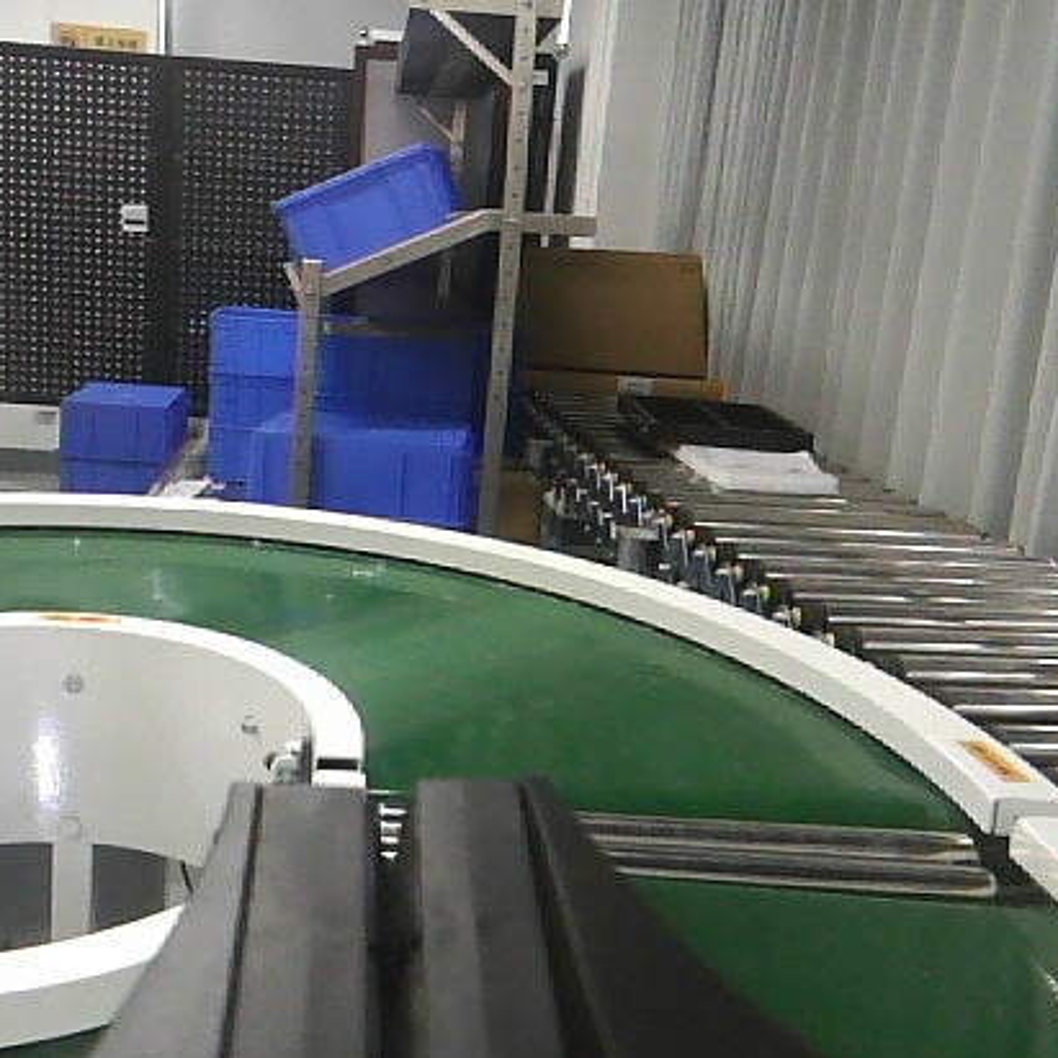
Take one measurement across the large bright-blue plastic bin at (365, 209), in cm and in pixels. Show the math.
True size ≈ 37.2 cm
Opposite edges: (288, 241), (450, 175)
Apparent size = √((450 − 288)² + (241 − 175)²) = 175 px
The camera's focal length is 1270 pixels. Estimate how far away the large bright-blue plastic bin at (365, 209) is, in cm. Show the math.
Distance from the camera = focal length × true size ÷ apparent size = 1270 × 37.2 ÷ 175 = 270.0 cm
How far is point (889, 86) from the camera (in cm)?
296.0
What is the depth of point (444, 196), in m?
2.697
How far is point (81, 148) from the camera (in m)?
4.473
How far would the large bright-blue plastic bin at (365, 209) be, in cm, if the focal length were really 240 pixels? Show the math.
Distance from the camera = focal length × true size ÷ apparent size = 240 × 37.2 ÷ 175 = 51.0 cm
